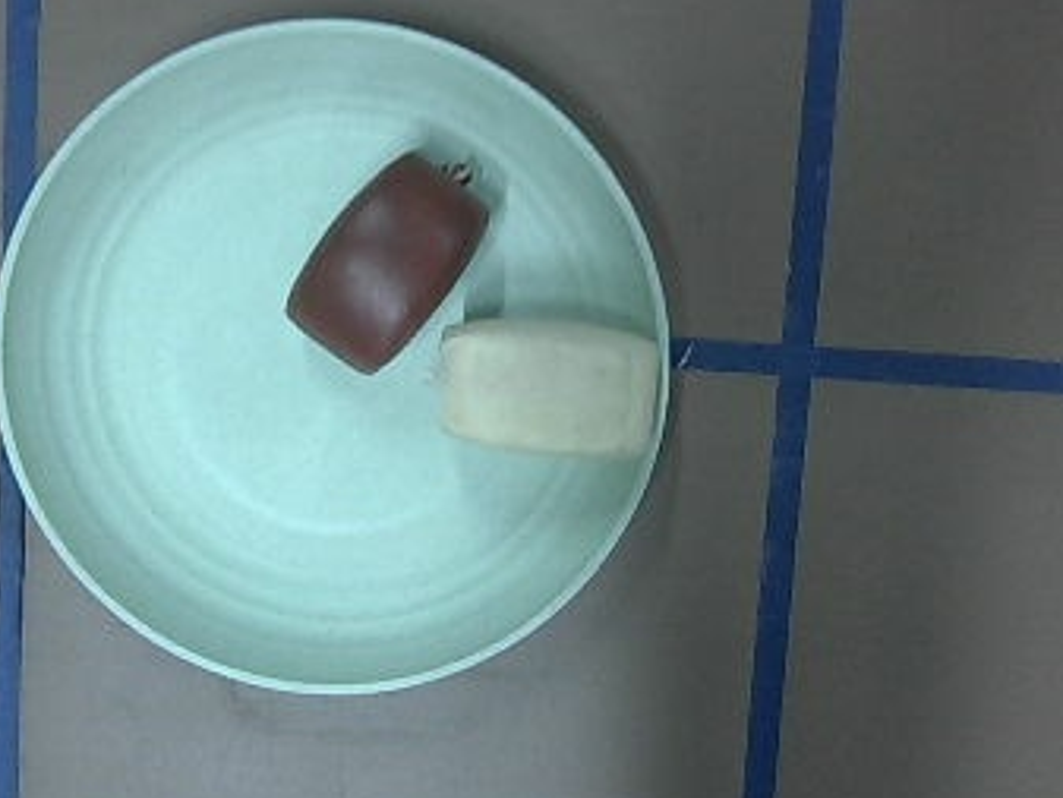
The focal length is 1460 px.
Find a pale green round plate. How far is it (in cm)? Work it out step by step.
Location: (272, 509)
Endpoints: (329, 20), (329, 692)
Span in the image = 692 − 20 = 672 px
Actual span ≈ 19.8 cm
Distance = focal length × actual span / span in the image = 1460 × 19.8 / 672 = 43.0 cm
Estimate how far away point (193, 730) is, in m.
0.465
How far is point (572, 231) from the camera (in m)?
0.438
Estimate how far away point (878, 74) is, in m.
0.436
